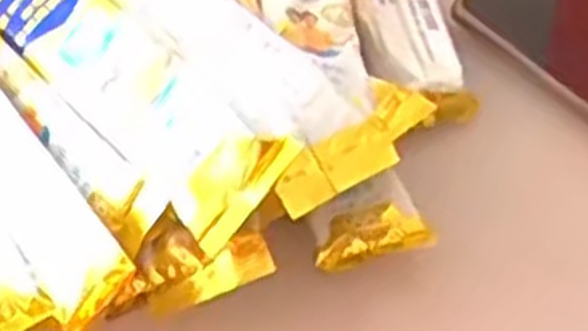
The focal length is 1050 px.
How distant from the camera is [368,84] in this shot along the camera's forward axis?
0.39m

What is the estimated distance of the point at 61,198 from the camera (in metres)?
0.36

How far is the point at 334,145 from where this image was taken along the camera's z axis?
1.136 feet

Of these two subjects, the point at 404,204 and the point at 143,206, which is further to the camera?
the point at 404,204

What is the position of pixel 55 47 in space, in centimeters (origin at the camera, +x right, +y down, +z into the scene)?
(-8.9, -4.4, 39.3)

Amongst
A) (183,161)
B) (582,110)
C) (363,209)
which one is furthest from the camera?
(582,110)

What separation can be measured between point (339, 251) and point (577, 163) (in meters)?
0.12

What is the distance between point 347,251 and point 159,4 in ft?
0.39

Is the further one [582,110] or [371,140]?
[582,110]

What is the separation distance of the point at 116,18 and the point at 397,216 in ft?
0.42

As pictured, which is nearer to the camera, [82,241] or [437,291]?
[82,241]

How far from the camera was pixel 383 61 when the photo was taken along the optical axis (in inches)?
17.28

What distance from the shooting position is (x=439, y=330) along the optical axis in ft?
1.33

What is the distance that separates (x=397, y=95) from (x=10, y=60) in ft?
0.48

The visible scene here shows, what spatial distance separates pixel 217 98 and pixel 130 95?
0.104ft

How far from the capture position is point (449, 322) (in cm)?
40.5

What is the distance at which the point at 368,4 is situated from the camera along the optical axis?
0.47 metres

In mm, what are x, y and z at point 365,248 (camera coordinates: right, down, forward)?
(26, 30, 381)

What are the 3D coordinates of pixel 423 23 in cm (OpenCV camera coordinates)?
(5.6, -6.2, 45.5)

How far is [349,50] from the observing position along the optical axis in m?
0.41

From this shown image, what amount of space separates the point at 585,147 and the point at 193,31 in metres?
0.17

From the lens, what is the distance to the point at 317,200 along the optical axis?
34.1cm

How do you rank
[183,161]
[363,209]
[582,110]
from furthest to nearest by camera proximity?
[582,110]
[363,209]
[183,161]
